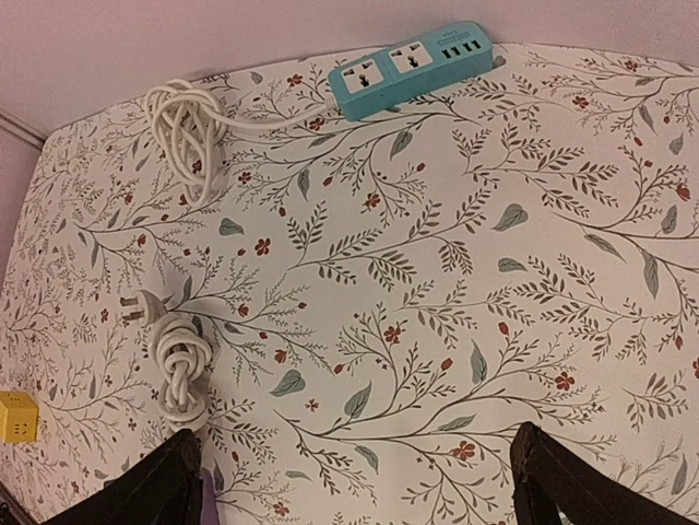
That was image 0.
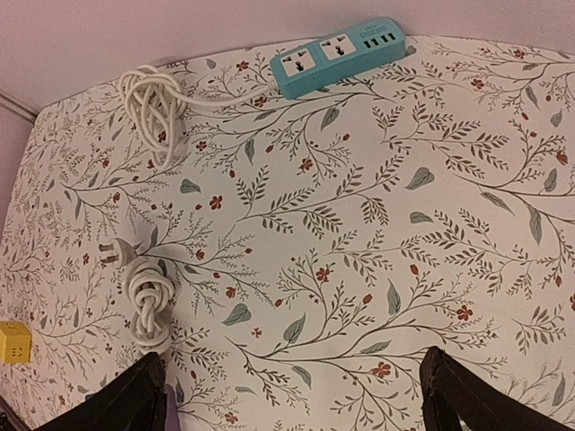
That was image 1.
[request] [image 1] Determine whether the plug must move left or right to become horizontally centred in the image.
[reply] Right.
